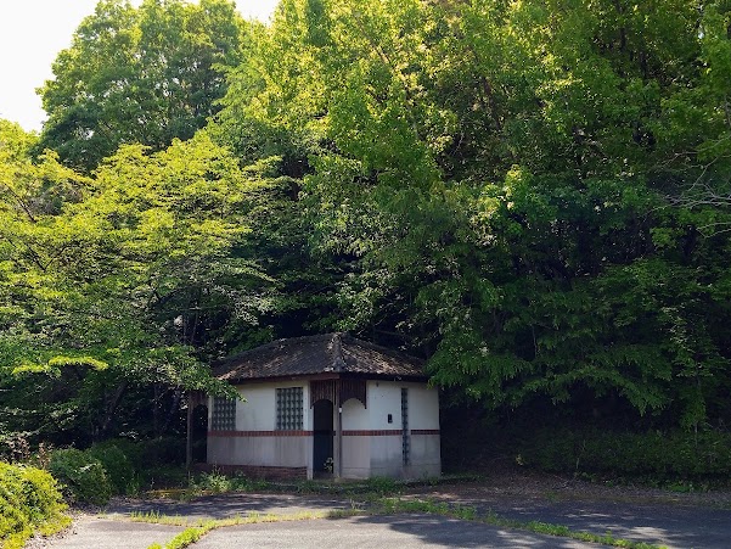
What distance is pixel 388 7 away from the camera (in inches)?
801

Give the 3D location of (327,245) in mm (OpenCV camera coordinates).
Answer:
(-1124, -867, 21020)

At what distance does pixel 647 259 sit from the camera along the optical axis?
17393 mm

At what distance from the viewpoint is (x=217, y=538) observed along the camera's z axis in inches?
409

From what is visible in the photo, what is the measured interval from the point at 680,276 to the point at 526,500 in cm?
636

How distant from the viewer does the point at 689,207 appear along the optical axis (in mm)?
15458

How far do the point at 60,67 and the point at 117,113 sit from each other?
21.1ft

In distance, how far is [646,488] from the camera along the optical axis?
17503mm

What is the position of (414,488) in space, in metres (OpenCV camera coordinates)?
(1.22, 5.39, 17.90)

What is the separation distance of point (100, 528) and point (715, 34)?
47.2 ft

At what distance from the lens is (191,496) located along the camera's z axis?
16.2m

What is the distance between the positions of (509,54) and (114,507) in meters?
13.8

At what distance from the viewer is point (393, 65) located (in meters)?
20.3

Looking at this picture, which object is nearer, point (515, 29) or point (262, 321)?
point (515, 29)

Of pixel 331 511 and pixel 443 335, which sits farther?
pixel 443 335

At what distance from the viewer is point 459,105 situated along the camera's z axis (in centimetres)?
2047

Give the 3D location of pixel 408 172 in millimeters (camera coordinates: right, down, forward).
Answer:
(1099, -2651, 18441)

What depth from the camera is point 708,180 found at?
16.0 meters

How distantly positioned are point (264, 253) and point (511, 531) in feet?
47.6

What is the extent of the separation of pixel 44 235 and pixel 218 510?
8.80 m

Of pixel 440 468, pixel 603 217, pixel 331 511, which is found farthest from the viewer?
pixel 440 468

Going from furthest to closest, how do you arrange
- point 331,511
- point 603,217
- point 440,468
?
point 440,468 > point 603,217 > point 331,511

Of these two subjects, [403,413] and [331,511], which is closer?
[331,511]
